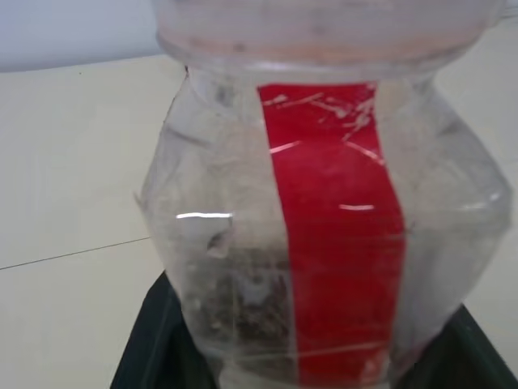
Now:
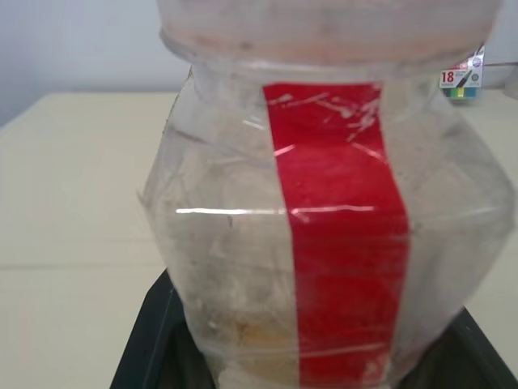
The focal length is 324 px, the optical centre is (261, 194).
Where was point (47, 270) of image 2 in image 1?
out of view
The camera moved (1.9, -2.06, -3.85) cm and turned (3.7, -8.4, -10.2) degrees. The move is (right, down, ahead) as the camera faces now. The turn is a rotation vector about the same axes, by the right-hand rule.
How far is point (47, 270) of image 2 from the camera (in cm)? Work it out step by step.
In image 1: out of view, so can't triangulate
Estimated depth: about 23.8 cm
